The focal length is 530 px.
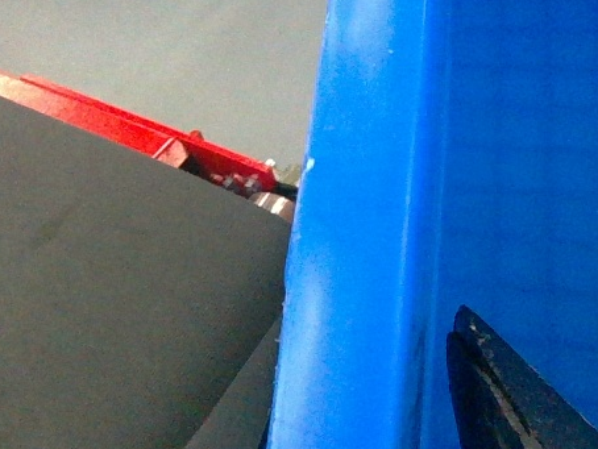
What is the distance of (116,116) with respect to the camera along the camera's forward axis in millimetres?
541

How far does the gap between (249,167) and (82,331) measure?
0.611ft

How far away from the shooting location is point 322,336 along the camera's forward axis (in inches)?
2.67

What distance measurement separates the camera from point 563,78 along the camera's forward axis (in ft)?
0.757

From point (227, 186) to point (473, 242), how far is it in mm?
311

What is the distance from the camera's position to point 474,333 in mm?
82

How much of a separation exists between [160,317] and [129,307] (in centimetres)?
2.4

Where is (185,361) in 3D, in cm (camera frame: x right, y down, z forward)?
(-7.4, 8.9, 35.9)

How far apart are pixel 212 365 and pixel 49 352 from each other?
10.8cm

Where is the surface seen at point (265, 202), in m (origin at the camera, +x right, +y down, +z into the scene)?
(-0.028, -0.020, 0.457)

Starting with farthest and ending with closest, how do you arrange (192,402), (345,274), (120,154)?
1. (120,154)
2. (192,402)
3. (345,274)

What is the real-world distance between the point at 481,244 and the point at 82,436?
0.855 feet

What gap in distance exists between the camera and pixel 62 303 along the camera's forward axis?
1.285 feet

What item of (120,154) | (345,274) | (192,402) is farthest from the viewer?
(120,154)

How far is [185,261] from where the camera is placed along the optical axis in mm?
405

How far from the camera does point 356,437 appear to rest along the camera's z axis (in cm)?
6.5

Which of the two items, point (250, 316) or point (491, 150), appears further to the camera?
point (250, 316)

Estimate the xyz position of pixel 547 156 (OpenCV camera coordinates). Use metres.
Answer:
(0.108, -0.030, 0.224)

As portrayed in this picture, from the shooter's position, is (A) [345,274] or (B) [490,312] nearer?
(A) [345,274]

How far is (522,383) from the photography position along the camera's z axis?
7.4 cm

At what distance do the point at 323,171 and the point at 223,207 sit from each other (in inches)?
14.67

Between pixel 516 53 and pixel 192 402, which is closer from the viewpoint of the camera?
pixel 516 53

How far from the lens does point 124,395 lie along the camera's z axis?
345mm
